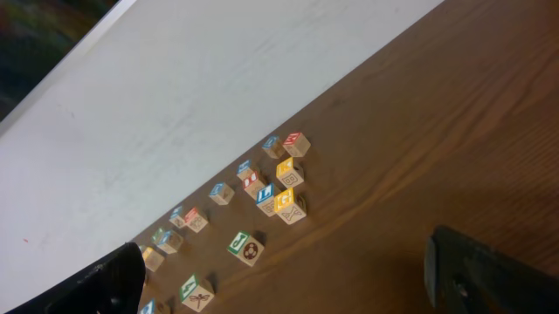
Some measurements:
Input: Advance the TCP 0.5 m along its approach direction: would it remain short of the pale block at (x=290, y=206)?
Output: No
Input: Is the pale block at (x=290, y=206) to the gripper's left or to its right?
Output: Right
